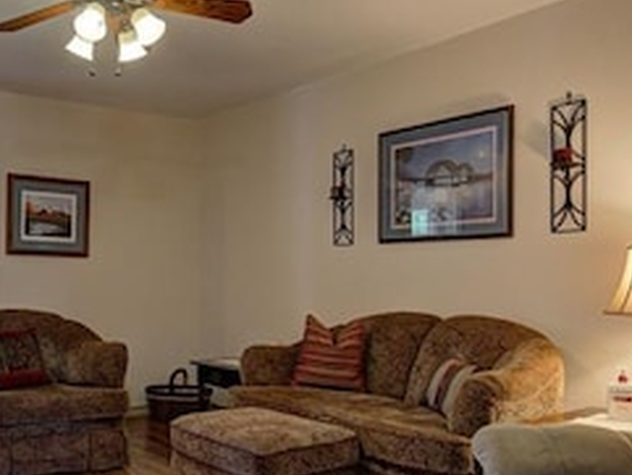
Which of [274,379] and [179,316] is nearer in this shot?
[274,379]

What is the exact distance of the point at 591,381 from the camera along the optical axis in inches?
142

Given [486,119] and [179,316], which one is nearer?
[486,119]

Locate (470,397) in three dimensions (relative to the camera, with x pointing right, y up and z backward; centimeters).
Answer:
(59, -68, -307)

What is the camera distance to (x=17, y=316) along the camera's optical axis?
13.3 ft

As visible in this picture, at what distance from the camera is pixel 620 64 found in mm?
3616

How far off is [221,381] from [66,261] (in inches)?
59.6

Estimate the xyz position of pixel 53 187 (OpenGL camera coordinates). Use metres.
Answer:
(-2.00, 0.39, -4.78)

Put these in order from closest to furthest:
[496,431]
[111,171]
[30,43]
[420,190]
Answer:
[496,431], [30,43], [420,190], [111,171]

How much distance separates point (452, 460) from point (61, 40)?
290 centimetres

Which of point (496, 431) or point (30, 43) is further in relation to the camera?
point (30, 43)

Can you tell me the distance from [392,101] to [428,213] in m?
0.75

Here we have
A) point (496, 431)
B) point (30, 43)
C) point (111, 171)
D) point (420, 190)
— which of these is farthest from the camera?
point (111, 171)

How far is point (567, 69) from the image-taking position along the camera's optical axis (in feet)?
12.3

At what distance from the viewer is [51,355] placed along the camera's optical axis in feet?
13.4

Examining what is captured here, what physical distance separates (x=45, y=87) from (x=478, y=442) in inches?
144

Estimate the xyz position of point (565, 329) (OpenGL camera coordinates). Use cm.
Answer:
(112, -46, -371)

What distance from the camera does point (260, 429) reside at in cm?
306

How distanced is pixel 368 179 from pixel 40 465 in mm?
2687

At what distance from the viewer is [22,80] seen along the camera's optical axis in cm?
427

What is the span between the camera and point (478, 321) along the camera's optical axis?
12.6 ft

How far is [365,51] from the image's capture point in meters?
4.31

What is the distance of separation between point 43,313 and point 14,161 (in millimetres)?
1220
